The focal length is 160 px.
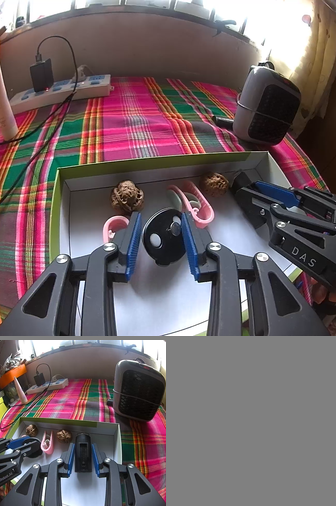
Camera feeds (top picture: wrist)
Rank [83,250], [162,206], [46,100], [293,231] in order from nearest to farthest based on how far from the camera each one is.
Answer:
[293,231] → [83,250] → [162,206] → [46,100]

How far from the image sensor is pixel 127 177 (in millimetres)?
142

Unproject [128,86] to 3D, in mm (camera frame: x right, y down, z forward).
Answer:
(-86, -186, 319)

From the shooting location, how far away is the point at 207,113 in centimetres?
29.1

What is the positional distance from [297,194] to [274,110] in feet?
0.447

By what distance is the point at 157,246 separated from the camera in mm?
101

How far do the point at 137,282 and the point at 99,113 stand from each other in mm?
236

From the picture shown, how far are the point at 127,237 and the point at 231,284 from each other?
61 mm

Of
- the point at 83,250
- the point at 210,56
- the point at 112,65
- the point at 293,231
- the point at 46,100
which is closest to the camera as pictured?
the point at 293,231

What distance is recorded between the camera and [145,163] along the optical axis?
13.7 centimetres

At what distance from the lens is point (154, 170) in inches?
5.77

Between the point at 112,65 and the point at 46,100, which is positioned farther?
the point at 112,65

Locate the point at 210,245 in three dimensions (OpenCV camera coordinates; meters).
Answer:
(0.023, 0.041, 0.075)

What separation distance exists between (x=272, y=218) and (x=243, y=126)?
16.6 cm

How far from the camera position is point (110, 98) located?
268mm

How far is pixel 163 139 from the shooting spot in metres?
0.209

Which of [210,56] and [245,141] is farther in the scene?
[210,56]

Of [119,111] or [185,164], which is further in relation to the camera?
[119,111]

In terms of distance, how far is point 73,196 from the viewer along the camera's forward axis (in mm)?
131

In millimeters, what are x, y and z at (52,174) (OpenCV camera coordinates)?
(-126, 6, 141)

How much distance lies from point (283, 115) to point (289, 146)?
146 mm

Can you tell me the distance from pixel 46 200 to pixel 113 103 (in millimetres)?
200

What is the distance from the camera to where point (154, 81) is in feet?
1.202
